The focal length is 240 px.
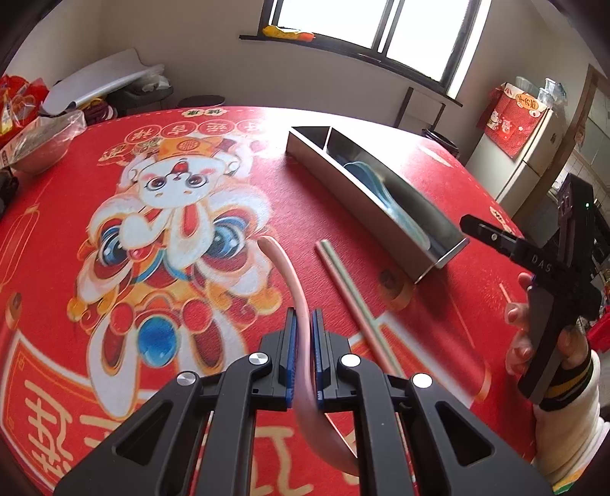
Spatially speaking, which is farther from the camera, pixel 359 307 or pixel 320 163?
pixel 320 163

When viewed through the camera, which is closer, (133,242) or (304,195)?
(133,242)

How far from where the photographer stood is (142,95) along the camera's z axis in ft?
1.977

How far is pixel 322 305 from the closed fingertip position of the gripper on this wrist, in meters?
0.059

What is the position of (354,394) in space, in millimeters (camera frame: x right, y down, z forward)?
(17, 47, 67)

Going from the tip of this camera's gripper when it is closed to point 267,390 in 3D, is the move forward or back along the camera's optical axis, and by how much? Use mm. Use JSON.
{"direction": "back", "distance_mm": 62}

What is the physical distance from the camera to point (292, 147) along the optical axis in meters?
0.324

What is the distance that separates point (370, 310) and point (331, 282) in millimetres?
42

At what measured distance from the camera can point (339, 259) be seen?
22.2 centimetres

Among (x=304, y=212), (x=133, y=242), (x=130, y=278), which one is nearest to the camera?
(x=130, y=278)

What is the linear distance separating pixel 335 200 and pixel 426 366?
210 mm

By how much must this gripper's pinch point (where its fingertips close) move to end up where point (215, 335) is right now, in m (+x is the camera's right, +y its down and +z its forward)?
(-0.062, 0.023, 0.023)

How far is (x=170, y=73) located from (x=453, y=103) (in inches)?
72.25

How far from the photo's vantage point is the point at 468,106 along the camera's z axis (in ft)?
4.009

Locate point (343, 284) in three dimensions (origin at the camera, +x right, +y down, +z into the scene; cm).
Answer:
(3.5, 2.6, 19.9)

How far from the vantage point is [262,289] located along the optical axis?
18.5 centimetres

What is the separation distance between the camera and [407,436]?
0.181 ft

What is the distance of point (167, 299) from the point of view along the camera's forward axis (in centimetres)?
16.0

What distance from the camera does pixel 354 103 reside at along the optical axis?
1160mm

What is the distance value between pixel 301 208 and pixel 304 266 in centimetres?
7.9

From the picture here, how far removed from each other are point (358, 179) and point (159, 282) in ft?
0.825

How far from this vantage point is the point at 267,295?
0.600ft

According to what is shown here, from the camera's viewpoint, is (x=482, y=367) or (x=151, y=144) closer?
(x=482, y=367)

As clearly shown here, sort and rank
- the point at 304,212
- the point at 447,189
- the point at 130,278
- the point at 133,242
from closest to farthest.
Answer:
the point at 130,278 < the point at 133,242 < the point at 304,212 < the point at 447,189

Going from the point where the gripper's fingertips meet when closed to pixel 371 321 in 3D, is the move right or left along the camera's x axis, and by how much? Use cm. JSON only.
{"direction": "right", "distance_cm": 5.6}

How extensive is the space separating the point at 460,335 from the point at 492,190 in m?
1.810

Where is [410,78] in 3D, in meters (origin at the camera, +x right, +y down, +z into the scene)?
(0.672, -1.103, 1.051)
